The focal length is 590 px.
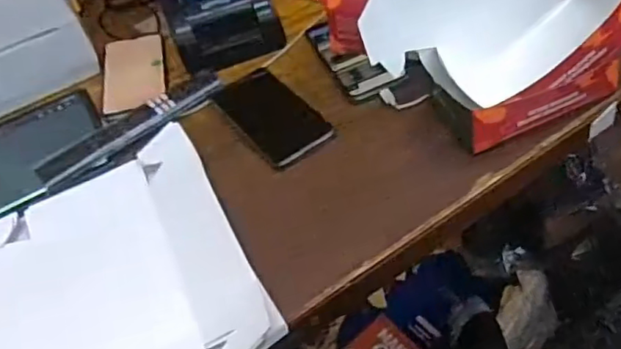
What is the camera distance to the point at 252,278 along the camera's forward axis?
51.8cm

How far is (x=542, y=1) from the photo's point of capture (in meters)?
0.589

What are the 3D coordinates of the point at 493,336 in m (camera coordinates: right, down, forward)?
(0.275, 0.242, 0.871)

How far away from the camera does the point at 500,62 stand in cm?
62.4

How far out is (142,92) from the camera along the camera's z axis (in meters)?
0.774

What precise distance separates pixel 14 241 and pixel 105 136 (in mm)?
139

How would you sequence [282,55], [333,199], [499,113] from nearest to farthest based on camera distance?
[499,113]
[333,199]
[282,55]

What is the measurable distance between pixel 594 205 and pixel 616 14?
581mm

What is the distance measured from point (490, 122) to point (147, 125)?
0.388 m

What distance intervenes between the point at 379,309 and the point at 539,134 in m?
0.616

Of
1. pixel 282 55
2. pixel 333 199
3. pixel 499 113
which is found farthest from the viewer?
pixel 282 55

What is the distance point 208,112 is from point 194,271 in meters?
0.210

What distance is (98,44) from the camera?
0.868 metres

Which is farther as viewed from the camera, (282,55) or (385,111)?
(282,55)

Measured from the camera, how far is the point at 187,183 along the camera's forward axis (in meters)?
0.614

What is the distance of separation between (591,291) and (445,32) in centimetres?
67.2

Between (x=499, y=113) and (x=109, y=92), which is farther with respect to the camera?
(x=109, y=92)

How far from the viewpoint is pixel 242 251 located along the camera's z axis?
544 mm

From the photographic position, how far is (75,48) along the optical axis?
0.797m

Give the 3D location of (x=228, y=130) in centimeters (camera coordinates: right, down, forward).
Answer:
(-8.3, -4.9, 67.2)

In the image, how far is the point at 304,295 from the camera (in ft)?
1.745

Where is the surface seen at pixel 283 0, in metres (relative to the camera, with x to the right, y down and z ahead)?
(-0.036, -0.261, 0.892)

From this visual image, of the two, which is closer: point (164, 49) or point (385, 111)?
point (385, 111)
